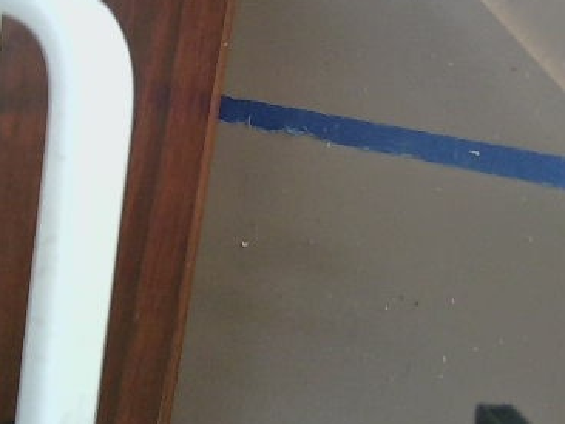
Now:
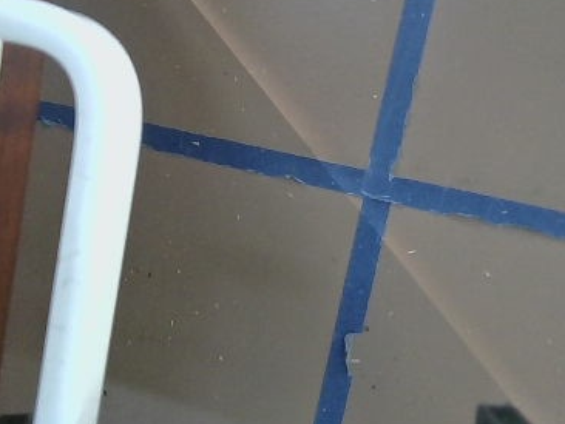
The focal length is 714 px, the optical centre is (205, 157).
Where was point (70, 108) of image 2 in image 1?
[318, 114]
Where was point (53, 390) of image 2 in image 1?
moved
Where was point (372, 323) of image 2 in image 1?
out of view
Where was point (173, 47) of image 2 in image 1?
[445, 40]
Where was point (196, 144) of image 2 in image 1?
[476, 153]
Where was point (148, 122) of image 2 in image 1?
[412, 128]
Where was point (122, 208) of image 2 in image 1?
moved
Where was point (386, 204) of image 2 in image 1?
out of view
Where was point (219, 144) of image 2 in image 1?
[505, 152]
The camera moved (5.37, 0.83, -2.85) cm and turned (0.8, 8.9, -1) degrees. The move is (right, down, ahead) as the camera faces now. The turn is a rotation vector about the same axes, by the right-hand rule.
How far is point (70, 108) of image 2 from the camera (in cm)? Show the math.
Same point in image 1: (318, 114)
Lens distortion: small
Corrected for the turn = (318, 114) rotated by (-0.8, -8.9, 1) degrees = (207, 125)
Parallax in x = 207 - 70 = 137 px
Pixels from centre = 207 - 205 = 2 px
Depth = (focal length * move right - pixels from centre * move ahead) / parallax = (714 * 5.37 - 2 * (-2.85)) / 137 = (3834.18 - (-5.7)) / 137 = 3839.88 / 137 = 28.0 cm
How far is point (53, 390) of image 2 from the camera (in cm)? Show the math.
Same point in image 1: it moved, so can't triangulate
Estimated depth ~ 11.3 cm
